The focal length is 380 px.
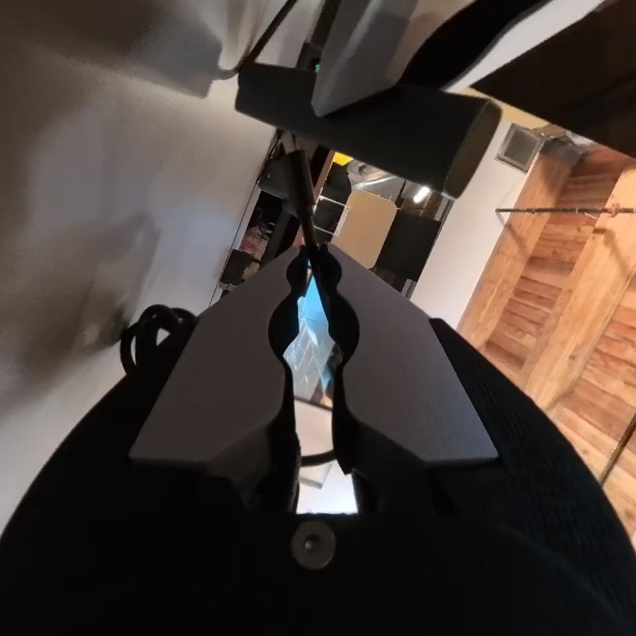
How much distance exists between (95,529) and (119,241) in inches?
3.25

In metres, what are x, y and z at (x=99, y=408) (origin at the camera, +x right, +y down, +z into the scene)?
(-0.042, 0.017, 0.075)

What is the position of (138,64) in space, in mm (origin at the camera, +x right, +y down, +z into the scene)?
(-41, -58, 81)

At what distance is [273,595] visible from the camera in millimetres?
49

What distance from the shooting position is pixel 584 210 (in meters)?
2.79

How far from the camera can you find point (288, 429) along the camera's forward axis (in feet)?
0.26

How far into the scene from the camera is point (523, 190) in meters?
3.94

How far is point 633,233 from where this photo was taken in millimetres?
2856

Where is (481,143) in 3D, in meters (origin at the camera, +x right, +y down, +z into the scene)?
(0.036, -0.039, 0.081)

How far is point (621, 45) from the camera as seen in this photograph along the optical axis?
1.491 feet

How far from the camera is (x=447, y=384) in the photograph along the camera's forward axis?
80 mm

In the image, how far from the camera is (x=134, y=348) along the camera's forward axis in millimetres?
170

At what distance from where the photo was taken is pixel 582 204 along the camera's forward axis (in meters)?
3.63
